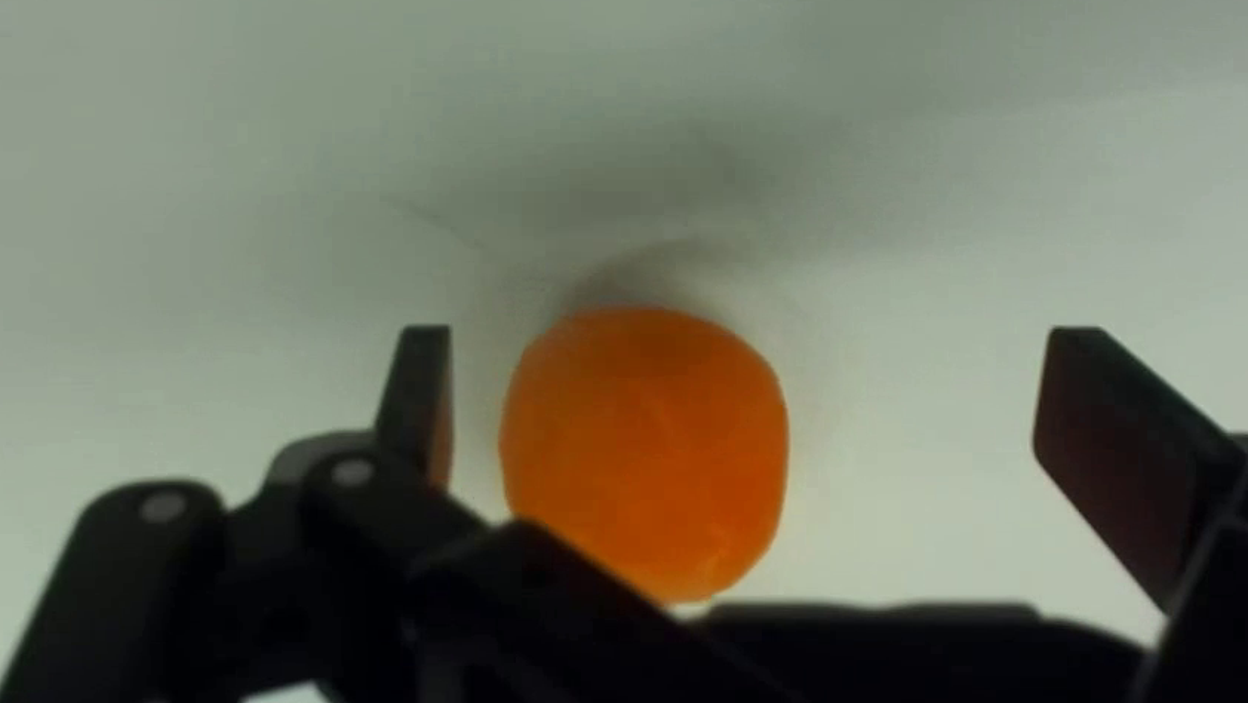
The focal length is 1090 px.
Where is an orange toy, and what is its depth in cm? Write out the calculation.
Pixel: (644, 414)
Edges: (522, 361), (777, 518)
Apparent size = √((777 - 522)² + (518 - 361)²) = 299 px
True size ≈ 5.6 cm
Distance = focal length · true size / apparent size = 1090 · 5.6 / 299 = 20.4 cm
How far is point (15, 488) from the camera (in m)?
0.24
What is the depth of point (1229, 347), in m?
0.23
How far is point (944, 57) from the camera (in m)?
0.23
